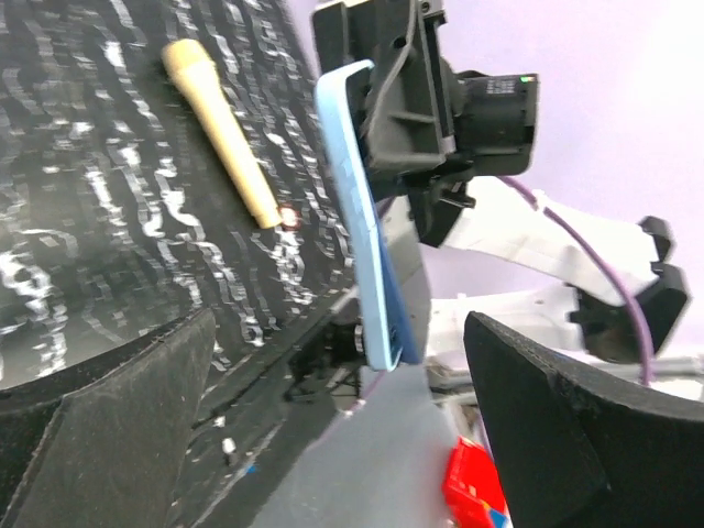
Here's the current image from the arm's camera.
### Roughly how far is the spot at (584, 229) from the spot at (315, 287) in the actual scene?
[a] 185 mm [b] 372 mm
[b] 372 mm

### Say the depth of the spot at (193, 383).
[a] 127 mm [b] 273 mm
[a] 127 mm

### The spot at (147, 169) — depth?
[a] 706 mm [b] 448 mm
[b] 448 mm

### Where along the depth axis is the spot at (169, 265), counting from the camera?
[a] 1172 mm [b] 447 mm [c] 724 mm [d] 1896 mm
[b] 447 mm

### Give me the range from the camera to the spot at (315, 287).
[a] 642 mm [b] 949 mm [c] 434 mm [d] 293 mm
[a] 642 mm

